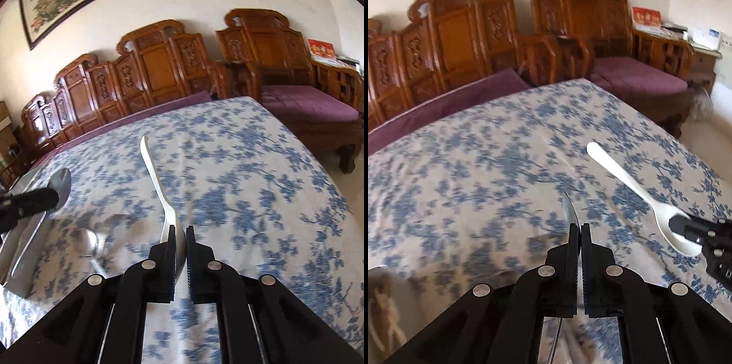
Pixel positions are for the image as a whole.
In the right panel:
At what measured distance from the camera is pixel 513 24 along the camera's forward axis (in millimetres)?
916

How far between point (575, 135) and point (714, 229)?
12.47 inches

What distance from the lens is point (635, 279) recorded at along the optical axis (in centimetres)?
7.0

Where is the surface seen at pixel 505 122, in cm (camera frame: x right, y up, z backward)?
(-10.4, 13.5, -46.3)

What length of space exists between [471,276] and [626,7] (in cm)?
168.1

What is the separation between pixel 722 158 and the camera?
1022 millimetres

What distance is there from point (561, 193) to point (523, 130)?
0.624ft

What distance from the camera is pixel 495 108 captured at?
522 millimetres

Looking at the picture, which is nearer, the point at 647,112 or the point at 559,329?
the point at 559,329

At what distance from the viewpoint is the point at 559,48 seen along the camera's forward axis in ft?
1.947

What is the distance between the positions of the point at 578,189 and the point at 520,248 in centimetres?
12.5

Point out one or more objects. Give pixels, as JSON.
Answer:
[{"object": "metal spoon", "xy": [570, 208]}]

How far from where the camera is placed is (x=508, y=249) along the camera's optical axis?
0.258 m

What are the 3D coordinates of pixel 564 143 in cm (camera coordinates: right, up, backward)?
(2.7, 7.3, -39.3)

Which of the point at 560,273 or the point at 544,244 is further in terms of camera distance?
the point at 544,244

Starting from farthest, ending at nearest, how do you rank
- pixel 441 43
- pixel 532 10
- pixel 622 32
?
pixel 622 32 > pixel 532 10 > pixel 441 43

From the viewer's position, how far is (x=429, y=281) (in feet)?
0.752

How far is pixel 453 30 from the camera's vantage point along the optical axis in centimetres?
81.8
